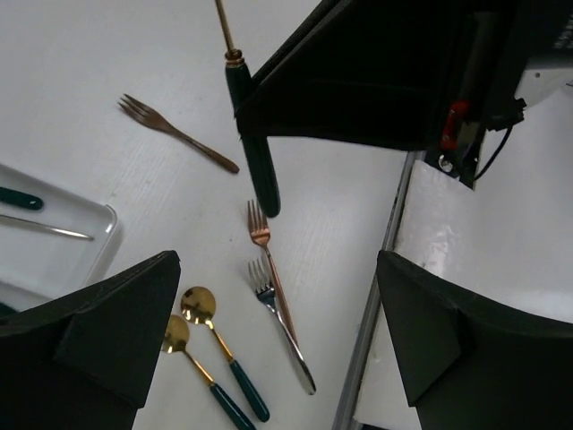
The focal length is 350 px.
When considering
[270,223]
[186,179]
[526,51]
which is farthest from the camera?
[270,223]

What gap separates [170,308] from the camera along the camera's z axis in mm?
141

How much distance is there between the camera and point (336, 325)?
48.3 centimetres

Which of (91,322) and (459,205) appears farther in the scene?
(459,205)

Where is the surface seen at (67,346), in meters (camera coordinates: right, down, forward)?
(-0.048, 0.028, 0.076)

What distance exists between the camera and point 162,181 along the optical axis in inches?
16.89

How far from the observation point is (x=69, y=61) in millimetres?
412

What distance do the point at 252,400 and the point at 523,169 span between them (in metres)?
0.644

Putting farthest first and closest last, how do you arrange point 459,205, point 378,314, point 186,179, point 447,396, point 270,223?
point 459,205, point 378,314, point 270,223, point 186,179, point 447,396

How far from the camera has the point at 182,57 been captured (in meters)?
0.463

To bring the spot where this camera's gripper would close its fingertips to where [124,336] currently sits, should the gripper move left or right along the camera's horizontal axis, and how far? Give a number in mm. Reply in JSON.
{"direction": "left", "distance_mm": 42}

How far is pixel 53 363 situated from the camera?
0.071 meters

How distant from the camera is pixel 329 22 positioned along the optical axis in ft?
0.405

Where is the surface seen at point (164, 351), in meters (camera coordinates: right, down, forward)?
(-0.143, 0.150, 0.399)

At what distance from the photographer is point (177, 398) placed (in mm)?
396

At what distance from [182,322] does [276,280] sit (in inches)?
4.92

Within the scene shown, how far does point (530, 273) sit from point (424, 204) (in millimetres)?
262

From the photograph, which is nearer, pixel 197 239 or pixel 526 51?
pixel 526 51

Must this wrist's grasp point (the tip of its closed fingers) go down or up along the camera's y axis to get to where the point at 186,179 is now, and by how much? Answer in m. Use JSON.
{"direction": "up", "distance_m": 0.067}

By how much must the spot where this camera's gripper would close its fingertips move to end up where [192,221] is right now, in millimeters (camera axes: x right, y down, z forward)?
(-114, -14, 284)

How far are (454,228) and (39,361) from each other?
61.1 cm

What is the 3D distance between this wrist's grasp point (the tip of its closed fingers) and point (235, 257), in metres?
0.305

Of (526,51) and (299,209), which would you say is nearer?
(526,51)

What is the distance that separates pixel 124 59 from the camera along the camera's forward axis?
0.436 meters

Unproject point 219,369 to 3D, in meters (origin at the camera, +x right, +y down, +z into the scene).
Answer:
(-0.083, 0.179, 0.418)

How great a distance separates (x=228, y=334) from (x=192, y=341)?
0.043 m

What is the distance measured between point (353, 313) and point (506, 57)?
426 millimetres
